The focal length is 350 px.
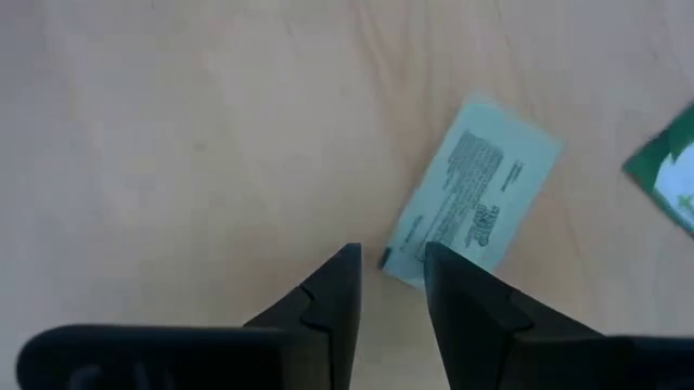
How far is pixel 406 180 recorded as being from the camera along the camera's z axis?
4.47 inches

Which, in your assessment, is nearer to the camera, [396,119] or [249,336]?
[249,336]

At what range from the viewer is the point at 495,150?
113mm

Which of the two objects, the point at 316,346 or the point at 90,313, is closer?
the point at 316,346

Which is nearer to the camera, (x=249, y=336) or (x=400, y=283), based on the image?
(x=249, y=336)

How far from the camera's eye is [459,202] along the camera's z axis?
0.371ft

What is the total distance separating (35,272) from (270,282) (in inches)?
3.12

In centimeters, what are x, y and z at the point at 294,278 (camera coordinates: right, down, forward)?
(-1.8, 2.6, 11.4)

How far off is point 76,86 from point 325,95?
0.084 metres

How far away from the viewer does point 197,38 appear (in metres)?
0.116

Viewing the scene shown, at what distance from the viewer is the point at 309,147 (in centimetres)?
11.5

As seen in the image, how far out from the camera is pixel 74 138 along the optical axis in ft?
0.382

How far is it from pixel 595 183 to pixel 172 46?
0.146m

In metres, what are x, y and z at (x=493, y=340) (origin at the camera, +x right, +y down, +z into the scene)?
(0.025, 0.025, 0.062)

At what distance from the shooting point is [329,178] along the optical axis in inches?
4.50

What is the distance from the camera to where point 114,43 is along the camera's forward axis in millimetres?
116

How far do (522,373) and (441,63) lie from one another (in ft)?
0.306

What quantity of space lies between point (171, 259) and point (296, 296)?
0.066m

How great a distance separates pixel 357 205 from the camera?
0.374 feet

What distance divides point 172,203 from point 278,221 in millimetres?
36

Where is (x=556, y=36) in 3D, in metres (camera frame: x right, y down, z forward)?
(0.067, -0.053, 0.113)
